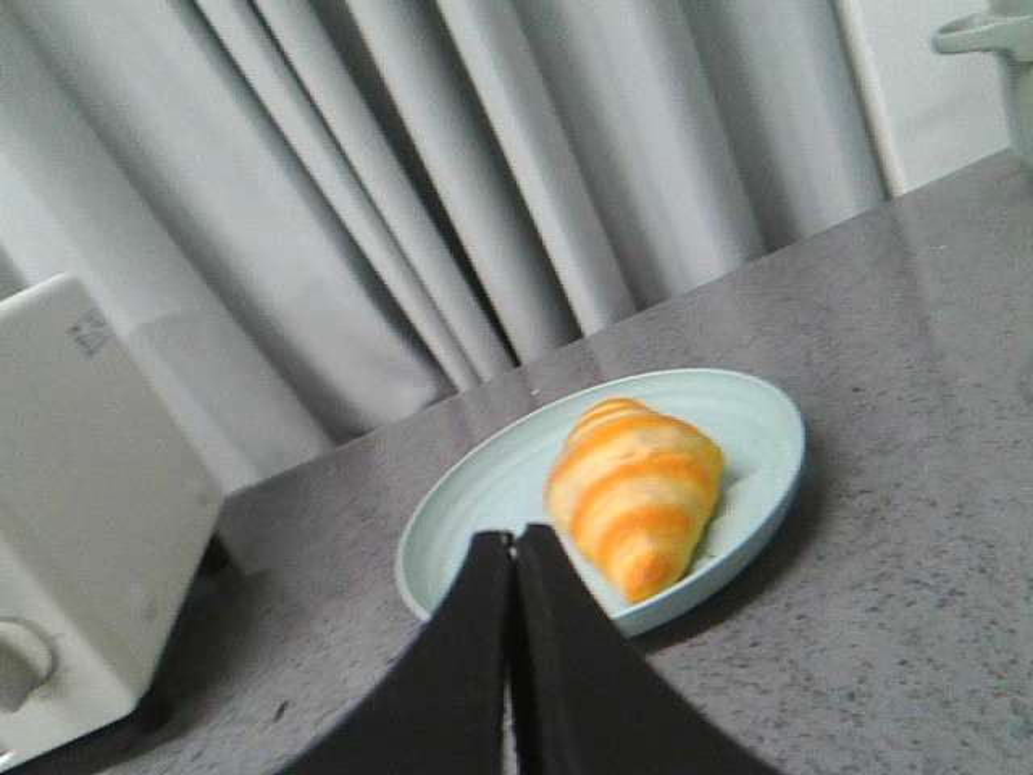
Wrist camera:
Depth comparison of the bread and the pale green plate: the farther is the pale green plate.
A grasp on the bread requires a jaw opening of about 7 centimeters.
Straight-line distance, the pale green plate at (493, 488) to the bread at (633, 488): 14 centimeters.
